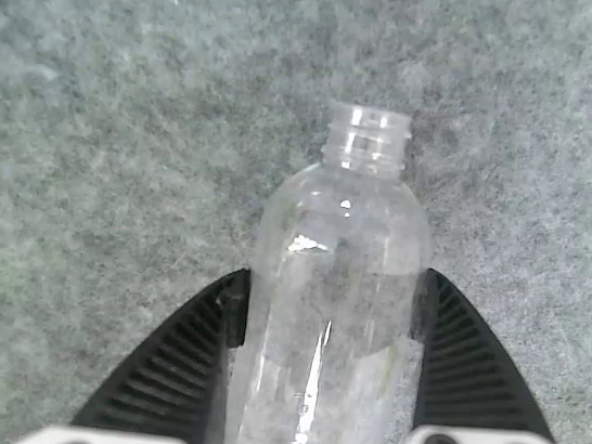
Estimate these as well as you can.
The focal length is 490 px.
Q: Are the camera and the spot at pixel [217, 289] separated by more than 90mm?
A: Yes
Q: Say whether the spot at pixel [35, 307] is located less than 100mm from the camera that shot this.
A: No
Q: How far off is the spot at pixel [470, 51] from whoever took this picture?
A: About 133mm
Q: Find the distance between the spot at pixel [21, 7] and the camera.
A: About 118mm
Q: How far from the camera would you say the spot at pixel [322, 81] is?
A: About 131mm
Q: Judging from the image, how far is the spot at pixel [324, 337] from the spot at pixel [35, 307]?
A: About 80mm
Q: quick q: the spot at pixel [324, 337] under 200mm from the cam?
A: Yes
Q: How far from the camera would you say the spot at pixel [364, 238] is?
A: About 132mm
